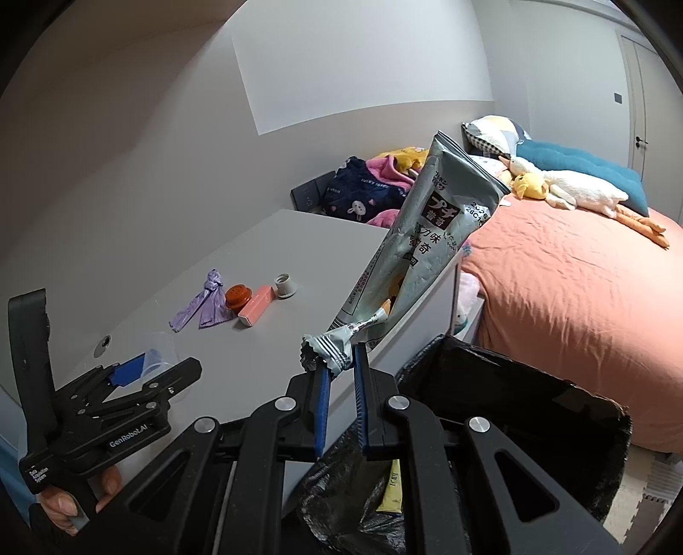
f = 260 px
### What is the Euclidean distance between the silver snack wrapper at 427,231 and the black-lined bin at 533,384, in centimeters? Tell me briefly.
Close to 33.5 centimeters.

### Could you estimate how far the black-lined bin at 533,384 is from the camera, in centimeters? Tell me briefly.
About 28.8 centimeters.

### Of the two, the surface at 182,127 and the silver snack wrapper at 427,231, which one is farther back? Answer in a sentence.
It would be the surface at 182,127.

